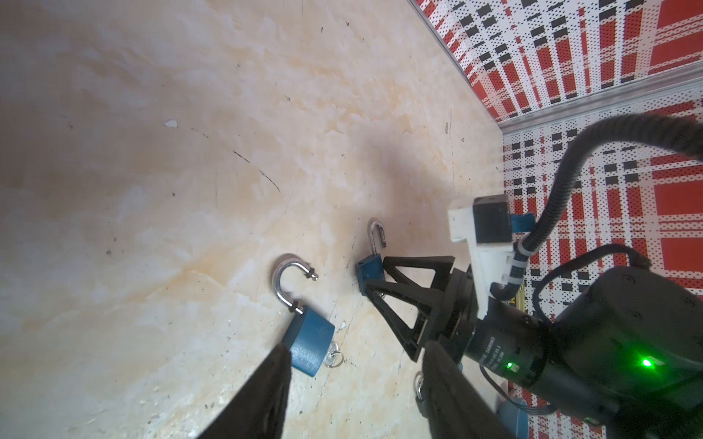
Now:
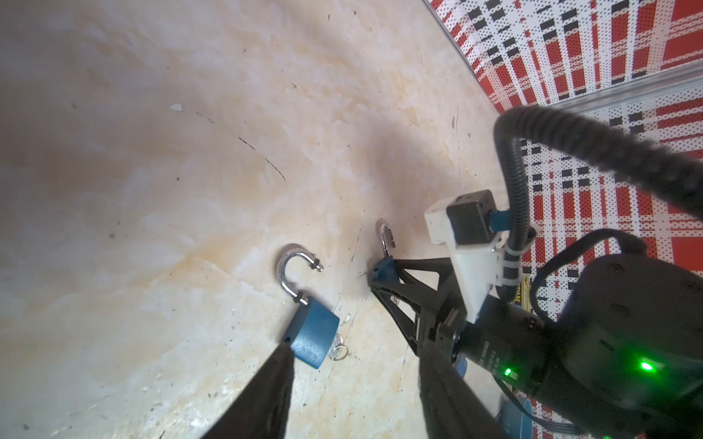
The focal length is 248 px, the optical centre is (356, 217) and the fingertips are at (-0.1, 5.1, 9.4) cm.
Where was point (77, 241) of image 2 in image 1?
[74, 259]
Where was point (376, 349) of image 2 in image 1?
[372, 355]
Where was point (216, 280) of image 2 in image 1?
[212, 292]
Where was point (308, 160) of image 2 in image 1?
[303, 170]
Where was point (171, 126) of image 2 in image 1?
[166, 143]
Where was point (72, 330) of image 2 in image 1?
[69, 346]
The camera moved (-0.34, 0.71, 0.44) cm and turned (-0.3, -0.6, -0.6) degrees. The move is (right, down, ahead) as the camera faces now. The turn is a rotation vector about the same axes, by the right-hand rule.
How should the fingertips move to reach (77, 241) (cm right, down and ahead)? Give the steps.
In image 1: (74, 259)
Lens distortion: small
With the camera's turn undone = (74, 259) rotated by (0.3, 0.6, 0.6) degrees = (80, 254)
Shift in y = 254 - 241 = 13 px
Pixels from centre = 254 - 217 = 37 px
Depth = (focal length × move down - pixels from centre × move ahead) / shift = (248 × 0.71 - 37 × 0.44) / 13 = (176.08 - 16.28) / 13 = 159.8 / 13 = 12.3 cm
Right of the camera = (x - centre x) × depth / focal length = (77 - 356) × 12.3 / 248 = -13.8 cm
Down from the camera = (y - centre y) × depth / focal length = (241 - 217) × 12.3 / 248 = 1.2 cm
Offset = (right, down, depth) - fingertips = (-13.8, 1.2, 12.3) - (-0.1, 5.1, 9.4) = (-13.7, -3.9, 2.9) cm
Between the fingers? no
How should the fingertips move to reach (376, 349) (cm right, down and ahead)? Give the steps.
In image 1: (372, 355)
Lens distortion: small
With the camera's turn undone = (372, 355) rotated by (0.3, 0.6, 0.6) degrees = (373, 354)
Shift in y = 354 - 349 = 5 px, too small to triangulate
Depth by eye ≈ 28.9 cm
Right of the camera ≈ 2.4 cm
Down from the camera ≈ 14.4 cm
Offset = (right, down, depth) - fingertips = (2.4, 14.4, 28.9) - (-0.1, 5.1, 9.4) = (2.5, 9.3, 19.5) cm
Between the fingers? no
